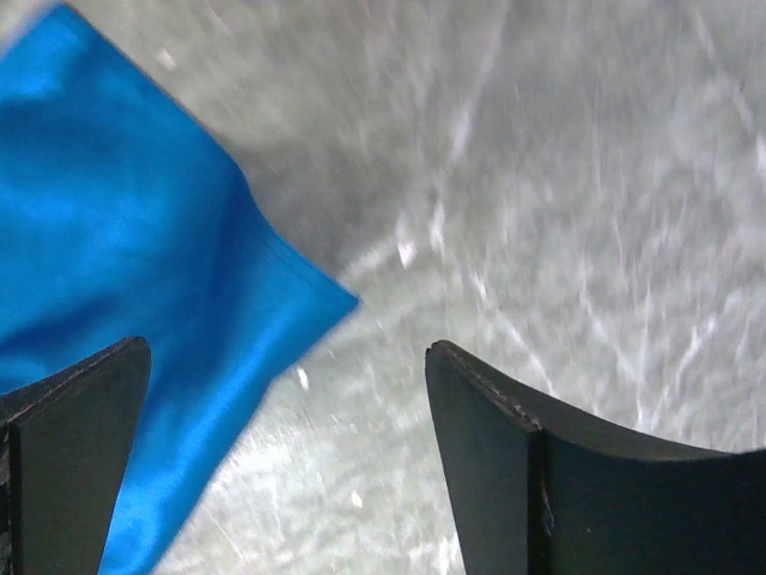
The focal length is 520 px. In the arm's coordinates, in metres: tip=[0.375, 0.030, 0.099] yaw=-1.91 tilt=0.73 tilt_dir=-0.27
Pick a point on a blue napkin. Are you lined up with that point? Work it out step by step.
Blue napkin: at (28, 224)
Where the gripper would land if it went straight down: (306, 305)
Gap right in the picture ≈ -0.129 m
Gap up in the picture ≈ 0.034 m
Picture right, in the arm's axes = (cos(yaw), sin(yaw)) = (cos(-1.91), sin(-1.91)) = (-0.333, -0.943)
Picture up, in the arm's axes = (-sin(yaw), cos(yaw)) = (0.943, -0.333)
Move = gap right × picture right + gap up × picture up = -0.129 × (-0.333, -0.943) + 0.034 × (0.943, -0.333) = (0.075, 0.110) m
Goal = tip + move = (0.375, 0.030) + (0.075, 0.110) = (0.450, 0.140) m
Distance to move = √(0.075² + 0.110²) = 0.133 m
Lined up (within 0.02 m)? 0.133 ≥ 0.02, so no
